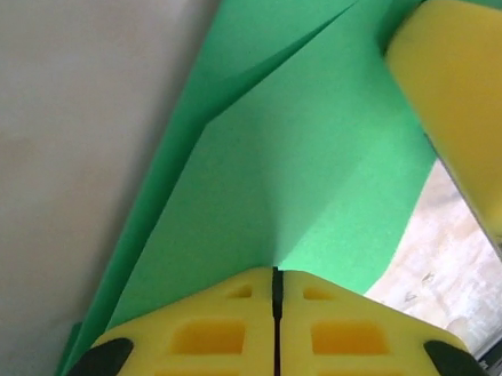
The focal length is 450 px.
Please estimate the fingertips' distance from the paper at (305,137). Report lengths in centimeters. A rough figure will do. Number only.
Answer:
3
